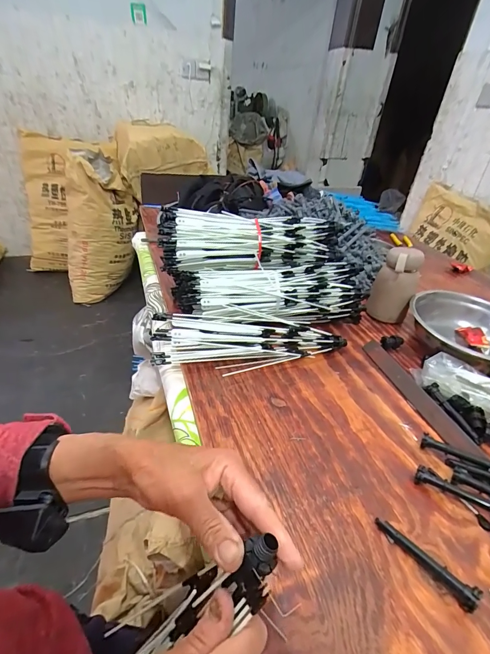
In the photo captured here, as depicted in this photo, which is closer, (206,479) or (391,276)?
(206,479)

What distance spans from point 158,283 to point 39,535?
592 millimetres

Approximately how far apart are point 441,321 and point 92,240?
2089 millimetres

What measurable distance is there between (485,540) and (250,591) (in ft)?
0.93

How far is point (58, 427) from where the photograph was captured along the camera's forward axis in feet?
1.10

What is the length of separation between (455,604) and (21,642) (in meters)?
0.42

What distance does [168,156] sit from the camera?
2125 millimetres

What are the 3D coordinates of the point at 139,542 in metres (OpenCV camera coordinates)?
(-0.232, 0.474, 0.734)

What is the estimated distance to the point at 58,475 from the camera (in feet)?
0.98

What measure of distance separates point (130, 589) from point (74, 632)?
300 millimetres

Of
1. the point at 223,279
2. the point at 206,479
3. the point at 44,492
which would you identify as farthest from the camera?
the point at 223,279

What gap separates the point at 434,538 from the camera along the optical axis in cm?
34.7

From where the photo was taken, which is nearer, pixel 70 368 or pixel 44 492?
pixel 44 492

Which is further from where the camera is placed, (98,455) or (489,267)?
(489,267)

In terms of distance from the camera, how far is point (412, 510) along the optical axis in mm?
368

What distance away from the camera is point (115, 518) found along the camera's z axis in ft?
2.87

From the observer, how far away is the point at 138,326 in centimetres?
89.2

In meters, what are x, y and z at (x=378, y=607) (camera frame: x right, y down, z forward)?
(0.116, 0.245, 0.291)

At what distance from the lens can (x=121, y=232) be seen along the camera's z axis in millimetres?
2170

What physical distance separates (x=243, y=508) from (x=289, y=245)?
0.46 m

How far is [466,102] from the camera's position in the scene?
1.99 m

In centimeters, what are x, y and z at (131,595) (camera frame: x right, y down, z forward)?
(-21.6, 51.2, 63.7)

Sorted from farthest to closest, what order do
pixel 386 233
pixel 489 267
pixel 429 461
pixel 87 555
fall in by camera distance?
pixel 489 267, pixel 386 233, pixel 87 555, pixel 429 461
